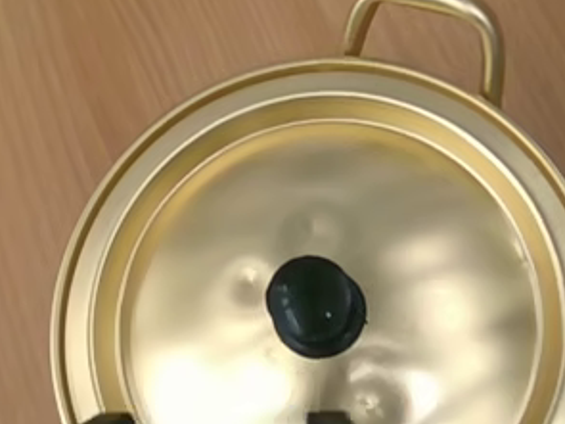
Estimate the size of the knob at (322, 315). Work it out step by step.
Physical span ≈ 2.9 cm
Opposite edges: (276, 269), (351, 344)
Span in pixels = √((351 - 276)² + (344 - 269)²) = 106 px
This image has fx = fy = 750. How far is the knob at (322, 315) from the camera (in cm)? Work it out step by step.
Depth = focal length · physical span / span in pixels = 750 · 2.9 / 106 = 20.5 cm
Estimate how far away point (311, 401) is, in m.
0.220
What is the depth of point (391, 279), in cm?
22.6
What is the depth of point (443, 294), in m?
0.223
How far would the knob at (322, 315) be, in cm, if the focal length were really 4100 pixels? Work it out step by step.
Depth = focal length · physical span / span in pixels = 4100 · 2.9 / 106 = 112.2 cm
